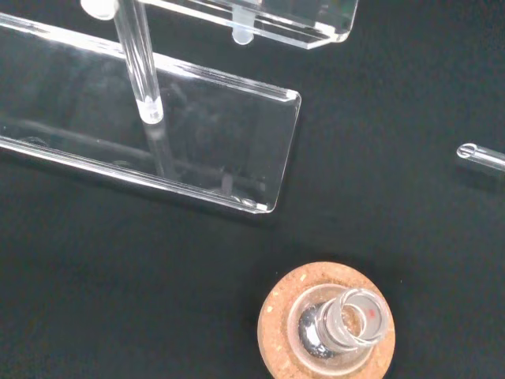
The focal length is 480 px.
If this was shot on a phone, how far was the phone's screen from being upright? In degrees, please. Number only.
70
